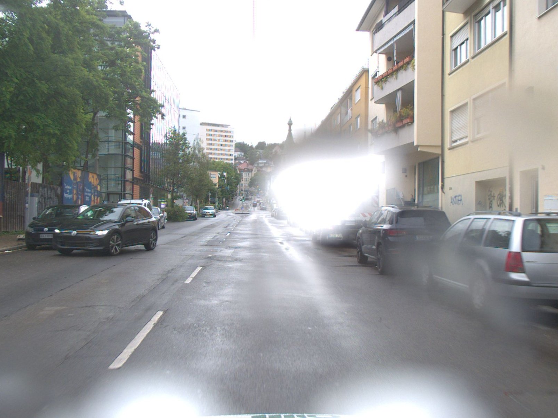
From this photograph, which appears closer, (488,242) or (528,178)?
(488,242)

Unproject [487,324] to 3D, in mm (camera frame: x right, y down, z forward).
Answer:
(2774, 1468, 7583)

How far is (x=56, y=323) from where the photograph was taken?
23.7ft

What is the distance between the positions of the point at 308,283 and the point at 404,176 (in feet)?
76.7

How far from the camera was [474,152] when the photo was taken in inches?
807

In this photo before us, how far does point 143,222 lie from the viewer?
58.5ft

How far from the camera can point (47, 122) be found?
20295 mm

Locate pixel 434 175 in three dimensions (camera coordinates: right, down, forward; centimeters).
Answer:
(799, -167, 2922)

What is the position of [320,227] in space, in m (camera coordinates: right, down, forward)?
(1.91, 0.84, 26.09)

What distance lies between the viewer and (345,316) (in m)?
7.96

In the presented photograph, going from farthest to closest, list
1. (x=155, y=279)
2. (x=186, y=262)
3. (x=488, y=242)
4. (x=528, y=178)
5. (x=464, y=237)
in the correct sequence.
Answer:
(x=528, y=178) → (x=186, y=262) → (x=155, y=279) → (x=464, y=237) → (x=488, y=242)

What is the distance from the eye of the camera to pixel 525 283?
7.21 m

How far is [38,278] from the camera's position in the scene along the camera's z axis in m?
11.1

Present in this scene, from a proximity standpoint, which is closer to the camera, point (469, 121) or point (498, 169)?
point (498, 169)

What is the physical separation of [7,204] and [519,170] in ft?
64.4

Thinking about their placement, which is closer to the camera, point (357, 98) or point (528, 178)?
point (528, 178)

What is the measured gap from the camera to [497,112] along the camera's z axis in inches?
759

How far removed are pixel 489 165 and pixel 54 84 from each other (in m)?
16.0

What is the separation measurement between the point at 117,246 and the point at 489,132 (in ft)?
41.4

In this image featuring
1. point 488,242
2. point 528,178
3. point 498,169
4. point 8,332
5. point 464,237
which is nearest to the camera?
point 8,332

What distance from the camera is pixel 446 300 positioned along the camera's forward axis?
31.3 ft

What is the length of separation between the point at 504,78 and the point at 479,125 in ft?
8.62

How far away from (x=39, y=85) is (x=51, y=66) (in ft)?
4.27
